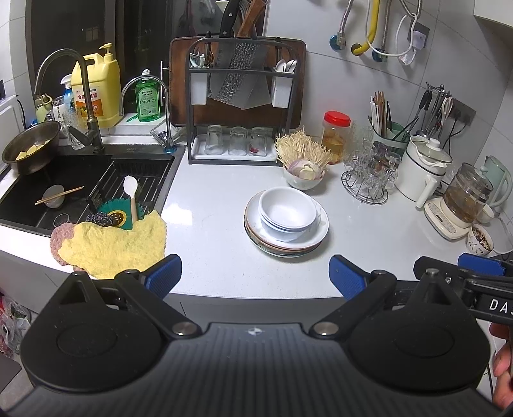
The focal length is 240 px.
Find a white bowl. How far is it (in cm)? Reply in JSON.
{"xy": [285, 207], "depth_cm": 55.1}
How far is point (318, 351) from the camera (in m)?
0.05
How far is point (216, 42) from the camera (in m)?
0.52
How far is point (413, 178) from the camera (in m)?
0.68
